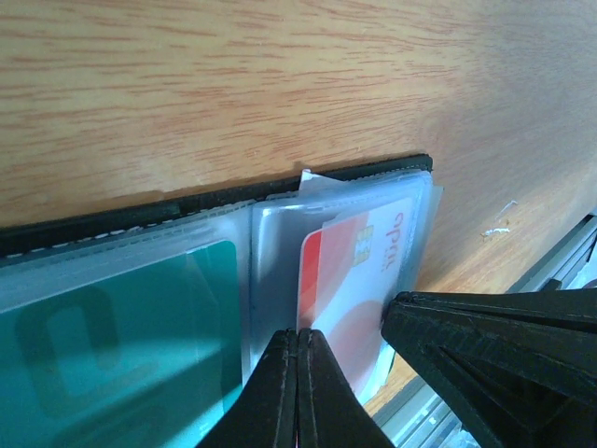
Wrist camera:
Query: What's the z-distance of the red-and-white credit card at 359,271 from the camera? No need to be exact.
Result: 11 cm, roughly.
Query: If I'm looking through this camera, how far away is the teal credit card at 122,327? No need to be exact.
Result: About 7 cm.
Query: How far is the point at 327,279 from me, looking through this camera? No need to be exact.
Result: The camera is 10 cm from the point at 327,279.
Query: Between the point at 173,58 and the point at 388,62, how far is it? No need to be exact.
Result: Best guess: 7 cm.
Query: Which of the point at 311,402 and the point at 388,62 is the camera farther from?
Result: The point at 388,62 is more distant.
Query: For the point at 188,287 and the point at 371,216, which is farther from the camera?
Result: The point at 371,216, I'd say.
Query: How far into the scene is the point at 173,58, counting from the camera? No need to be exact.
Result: It's 7 cm away.
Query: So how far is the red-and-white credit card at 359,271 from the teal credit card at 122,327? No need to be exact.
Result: Around 7 cm.
